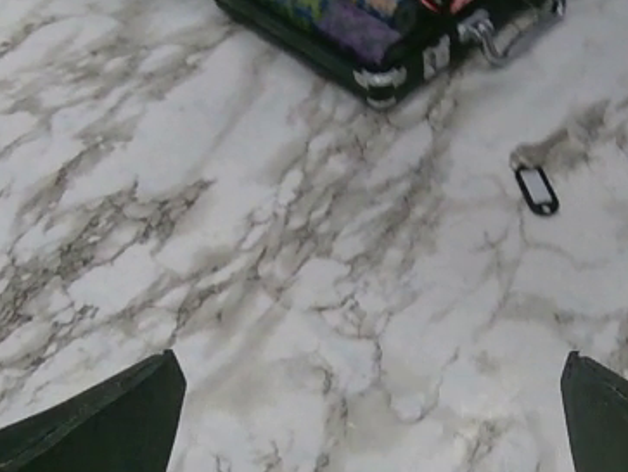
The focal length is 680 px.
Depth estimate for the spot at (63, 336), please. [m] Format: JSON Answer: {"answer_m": 0.441}
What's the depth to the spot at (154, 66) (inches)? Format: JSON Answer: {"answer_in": 23.1}
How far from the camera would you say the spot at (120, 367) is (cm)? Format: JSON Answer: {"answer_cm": 42.3}
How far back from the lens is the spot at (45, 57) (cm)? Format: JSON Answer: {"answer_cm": 60.6}
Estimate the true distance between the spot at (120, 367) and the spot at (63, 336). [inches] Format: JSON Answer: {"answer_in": 1.8}
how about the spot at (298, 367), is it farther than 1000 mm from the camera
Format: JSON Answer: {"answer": false}
